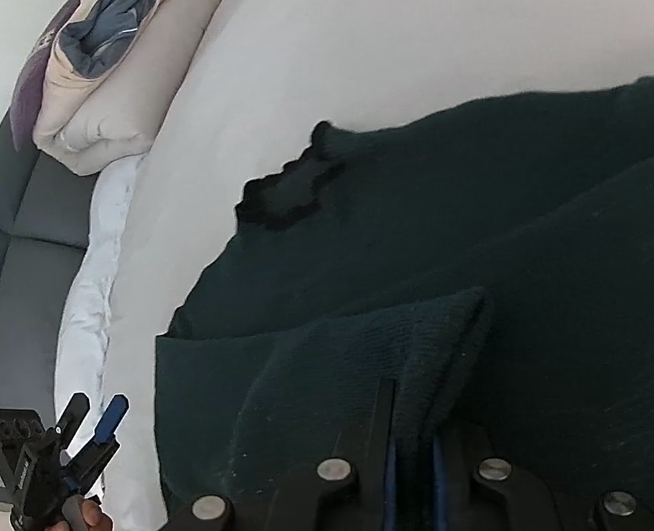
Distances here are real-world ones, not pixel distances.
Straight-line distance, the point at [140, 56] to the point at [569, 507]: 124.9 cm.
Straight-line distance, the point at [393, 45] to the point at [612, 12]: 13.3 cm.
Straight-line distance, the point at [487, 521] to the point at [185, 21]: 133.8 cm.
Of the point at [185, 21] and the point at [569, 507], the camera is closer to the point at [569, 507].
